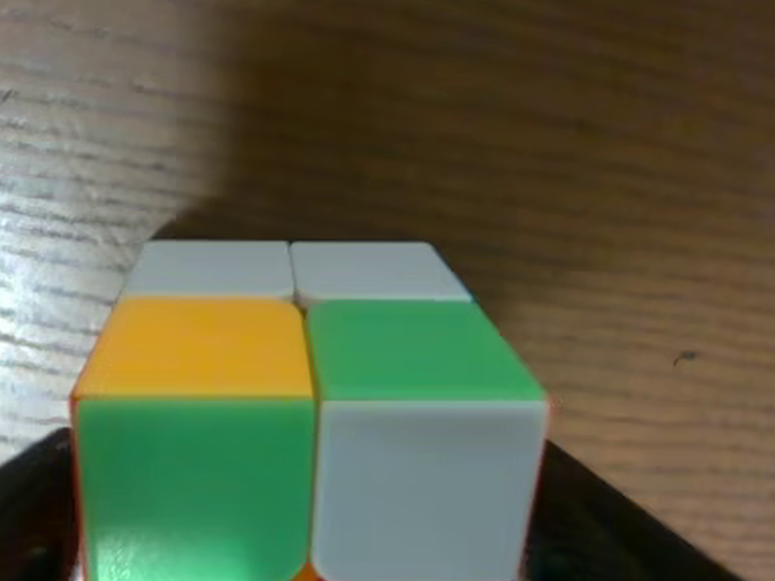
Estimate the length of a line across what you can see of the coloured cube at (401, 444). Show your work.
Actual span ≈ 2.3 cm
Endpoints: (318, 444), (541, 444)
Span in pixels = 541 − 318 = 223 px
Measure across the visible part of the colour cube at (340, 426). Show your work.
Actual span ≈ 4.8 cm
Endpoints: (73, 426), (545, 426)
Span in pixels = 545 − 73 = 472 px
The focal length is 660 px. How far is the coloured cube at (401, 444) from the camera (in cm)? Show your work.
Depth = focal length × actual span ÷ span in pixels = 660 × 2.3 ÷ 223 = 6.8 cm
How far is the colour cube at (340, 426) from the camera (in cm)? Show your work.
Depth = focal length × actual span ÷ span in pixels = 660 × 4.8 ÷ 472 = 6.7 cm
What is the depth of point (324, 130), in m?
0.108
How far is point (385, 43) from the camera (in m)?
0.104
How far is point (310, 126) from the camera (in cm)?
10.8
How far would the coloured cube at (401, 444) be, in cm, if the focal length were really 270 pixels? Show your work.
Depth = focal length × actual span ÷ span in pixels = 270 × 2.3 ÷ 223 = 2.8 cm
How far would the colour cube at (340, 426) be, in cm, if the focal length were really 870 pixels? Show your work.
Depth = focal length × actual span ÷ span in pixels = 870 × 4.8 ÷ 472 = 8.8 cm
